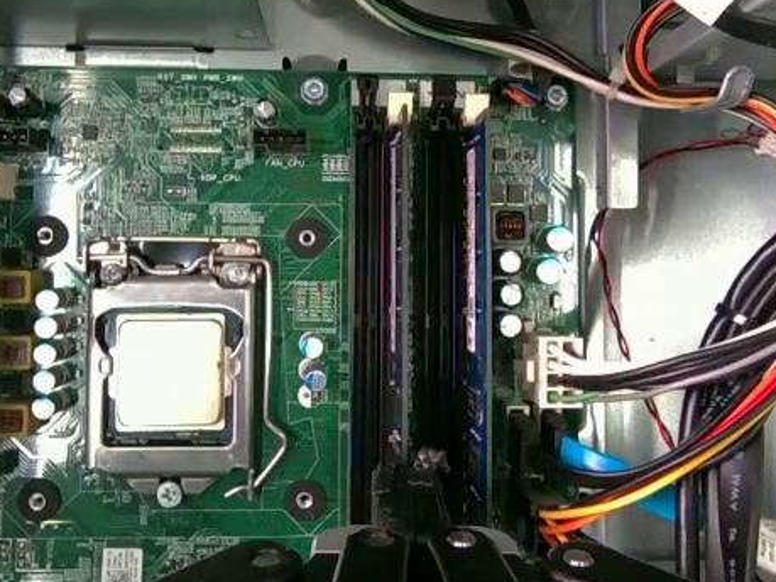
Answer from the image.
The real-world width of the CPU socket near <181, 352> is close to 5 centimeters.
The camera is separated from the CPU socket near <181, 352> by 19 centimeters.
